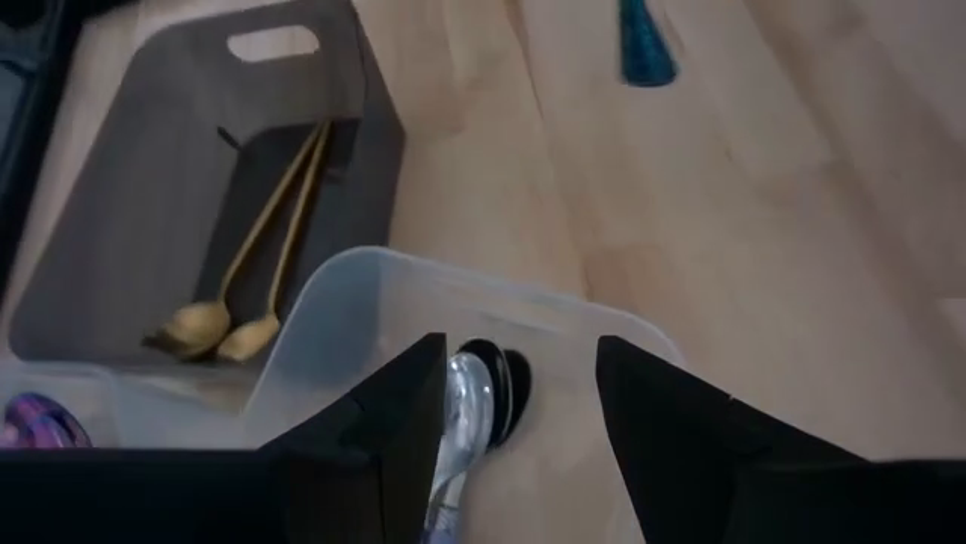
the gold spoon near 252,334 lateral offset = left 5.4 inches
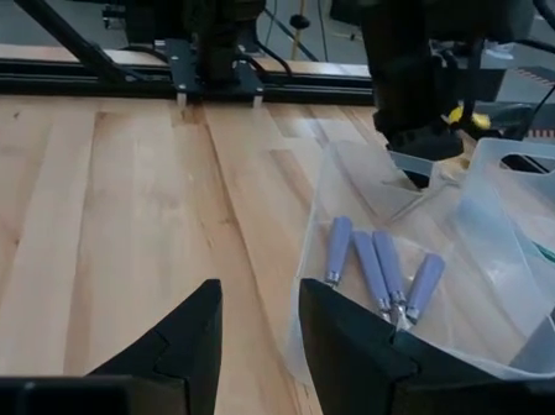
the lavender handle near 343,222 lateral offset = right 3.7 inches
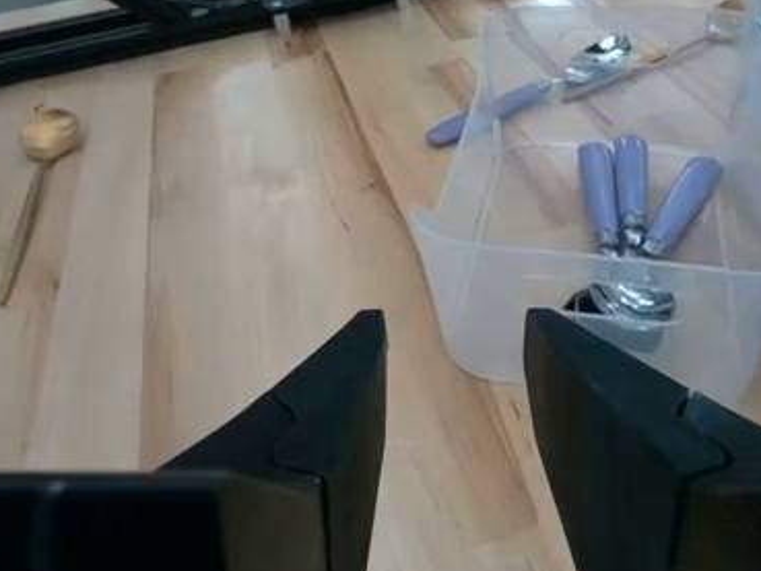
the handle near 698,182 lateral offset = right 5.6 inches
